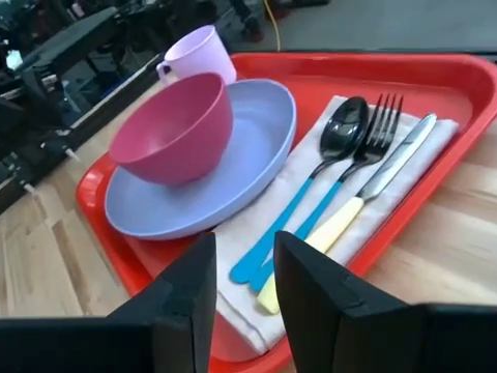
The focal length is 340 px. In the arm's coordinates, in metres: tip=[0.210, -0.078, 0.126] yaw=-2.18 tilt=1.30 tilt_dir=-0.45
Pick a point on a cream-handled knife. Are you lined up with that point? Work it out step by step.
Cream-handled knife: at (325, 234)
Going straight down, the gripper lands: below the image
Error right in the image ≈ 0.015 m
Error up in the image ≈ 0.101 m
Image right, in the arm's axes = (cos(yaw), sin(yaw)) = (cos(-2.18), sin(-2.18)) = (-0.572, -0.820)
Image up, in the arm's axes = (-sin(yaw), cos(yaw)) = (0.820, -0.572)
Move = error right · image right + error up · image up = 0.015 · (-0.572, -0.820) + 0.101 · (0.820, -0.572) = (0.074, -0.070) m
Target = tip + move = (0.210, -0.078) + (0.074, -0.070) = (0.284, -0.148) m
Distance to move = √(0.074² + (-0.070)²) = 0.102 m
Lined up (within 0.02 m)? 0.102 ≥ 0.02, so no
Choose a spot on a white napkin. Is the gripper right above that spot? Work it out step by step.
White napkin: at (259, 326)
Going straight down, the gripper lands: below the image
Error right in the image ≈ -0.044 m
Error up in the image ≈ 0.041 m
Image right, in the arm's axes = (cos(yaw), sin(yaw)) = (cos(-2.18), sin(-2.18)) = (-0.572, -0.820)
Image up, in the arm's axes = (-sin(yaw), cos(yaw)) = (0.820, -0.572)
Move = error right · image right + error up · image up = -0.044 · (-0.572, -0.820) + 0.041 · (0.820, -0.572) = (0.059, 0.013) m
Target = tip + move = (0.210, -0.078) + (0.059, 0.013) = (0.269, -0.065) m
Distance to move = √(0.059² + 0.013²) = 0.060 m
Lined up (within 0.02 m)? 0.060 ≥ 0.02, so no
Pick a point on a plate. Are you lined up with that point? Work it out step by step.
Plate: at (157, 212)
Going straight down, the gripper lands: below the image
Error right in the image ≈ -0.150 m
Error up in the image ≈ 0.208 m
Image right, in the arm's axes = (cos(yaw), sin(yaw)) = (cos(-2.18), sin(-2.18)) = (-0.572, -0.820)
Image up, in the arm's axes = (-sin(yaw), cos(yaw)) = (0.820, -0.572)
Move = error right · image right + error up · image up = -0.150 · (-0.572, -0.820) + 0.208 · (0.820, -0.572) = (0.256, 0.004) m
Target = tip + move = (0.210, -0.078) + (0.256, 0.004) = (0.466, -0.074) m
Distance to move = √(0.256² + 0.004²) = 0.256 m
Lined up (within 0.02 m)? 0.256 ≥ 0.02, so no
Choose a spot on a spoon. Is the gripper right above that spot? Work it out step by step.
Spoon: at (346, 125)
Going straight down, the gripper lands: below the image
Error right in the image ≈ 0.066 m
Error up in the image ≈ 0.199 m
Image right, in the arm's axes = (cos(yaw), sin(yaw)) = (cos(-2.18), sin(-2.18)) = (-0.572, -0.820)
Image up, in the arm's axes = (-sin(yaw), cos(yaw)) = (0.820, -0.572)
Move = error right · image right + error up · image up = 0.066 · (-0.572, -0.820) + 0.199 · (0.820, -0.572) = (0.125, -0.168) m
Target = tip + move = (0.210, -0.078) + (0.125, -0.168) = (0.335, -0.246) m
Distance to move = √(0.125² + (-0.168)²) = 0.209 m
Lined up (within 0.02 m)? 0.209 ≥ 0.02, so no
